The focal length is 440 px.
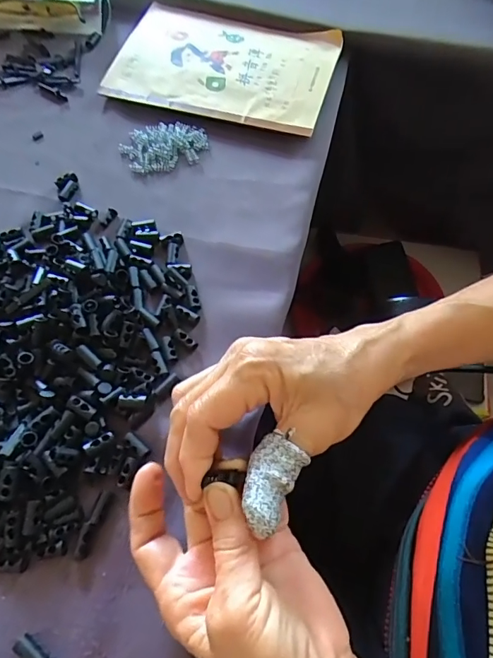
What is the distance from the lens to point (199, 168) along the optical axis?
0.390m

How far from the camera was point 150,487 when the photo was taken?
9.49 inches

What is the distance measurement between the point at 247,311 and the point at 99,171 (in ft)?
0.625

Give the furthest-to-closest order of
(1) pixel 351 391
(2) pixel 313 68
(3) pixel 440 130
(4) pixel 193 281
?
(3) pixel 440 130, (2) pixel 313 68, (4) pixel 193 281, (1) pixel 351 391

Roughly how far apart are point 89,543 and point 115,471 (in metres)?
0.041

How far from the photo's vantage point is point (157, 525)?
242mm

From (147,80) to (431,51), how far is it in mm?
282

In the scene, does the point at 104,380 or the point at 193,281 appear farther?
the point at 193,281

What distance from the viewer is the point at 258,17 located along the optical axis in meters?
0.449

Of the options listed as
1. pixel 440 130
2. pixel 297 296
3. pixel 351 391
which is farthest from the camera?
pixel 297 296

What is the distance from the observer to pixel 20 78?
0.444 m

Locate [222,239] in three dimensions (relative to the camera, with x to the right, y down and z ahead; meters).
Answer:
(-0.019, -0.072, 0.355)

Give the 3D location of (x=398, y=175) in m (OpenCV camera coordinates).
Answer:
(0.219, -0.221, 0.618)

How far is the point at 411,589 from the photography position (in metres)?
0.299

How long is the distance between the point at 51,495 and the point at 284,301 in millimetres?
194

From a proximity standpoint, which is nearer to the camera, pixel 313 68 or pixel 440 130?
pixel 313 68

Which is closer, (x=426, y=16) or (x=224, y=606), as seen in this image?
(x=224, y=606)

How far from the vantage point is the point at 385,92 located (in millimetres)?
475

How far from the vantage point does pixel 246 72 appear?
0.419 metres

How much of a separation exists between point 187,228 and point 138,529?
220mm

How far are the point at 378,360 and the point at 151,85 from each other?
0.350 m

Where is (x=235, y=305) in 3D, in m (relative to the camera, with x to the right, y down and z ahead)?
(-0.008, -0.018, 0.332)

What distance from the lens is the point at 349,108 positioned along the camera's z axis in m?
0.508
